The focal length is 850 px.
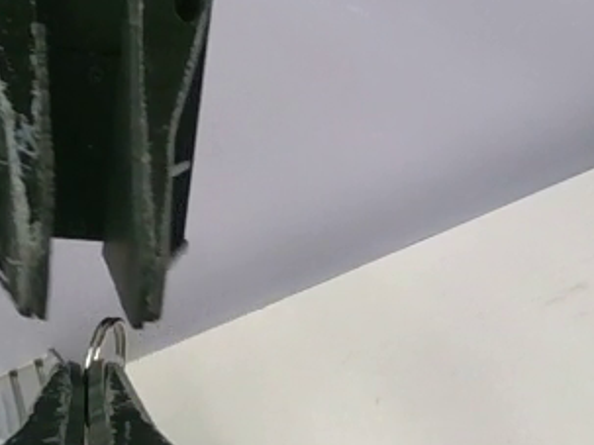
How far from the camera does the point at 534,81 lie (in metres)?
0.941

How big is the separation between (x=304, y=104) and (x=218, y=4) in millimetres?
136

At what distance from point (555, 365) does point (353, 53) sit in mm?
331

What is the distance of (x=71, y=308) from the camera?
85.4 centimetres

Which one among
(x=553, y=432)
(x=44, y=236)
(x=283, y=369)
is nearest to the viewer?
(x=44, y=236)

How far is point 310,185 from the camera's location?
88.8 cm

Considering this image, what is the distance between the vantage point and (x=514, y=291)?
823mm

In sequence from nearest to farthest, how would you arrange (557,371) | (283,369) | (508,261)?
(557,371) < (283,369) < (508,261)

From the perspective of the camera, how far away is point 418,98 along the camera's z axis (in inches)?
35.23

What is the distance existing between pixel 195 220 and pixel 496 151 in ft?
1.088

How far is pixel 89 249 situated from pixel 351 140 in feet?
0.929

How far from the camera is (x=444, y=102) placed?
90.8 centimetres

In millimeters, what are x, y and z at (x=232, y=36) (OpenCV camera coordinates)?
(-61, -168, 781)

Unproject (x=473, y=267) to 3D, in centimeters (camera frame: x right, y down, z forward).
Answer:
(16.0, 4.4, 86.1)

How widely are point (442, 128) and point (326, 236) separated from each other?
15.7cm

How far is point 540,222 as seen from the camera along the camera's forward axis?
0.899 metres

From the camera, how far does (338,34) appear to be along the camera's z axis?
825mm

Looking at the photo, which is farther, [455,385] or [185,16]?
[455,385]

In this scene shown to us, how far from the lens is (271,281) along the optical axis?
922 mm

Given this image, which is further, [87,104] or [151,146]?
[87,104]

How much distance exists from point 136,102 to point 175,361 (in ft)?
2.172

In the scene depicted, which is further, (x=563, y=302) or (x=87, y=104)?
(x=563, y=302)

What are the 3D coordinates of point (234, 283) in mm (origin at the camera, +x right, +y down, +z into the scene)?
(-68, 64, 903)
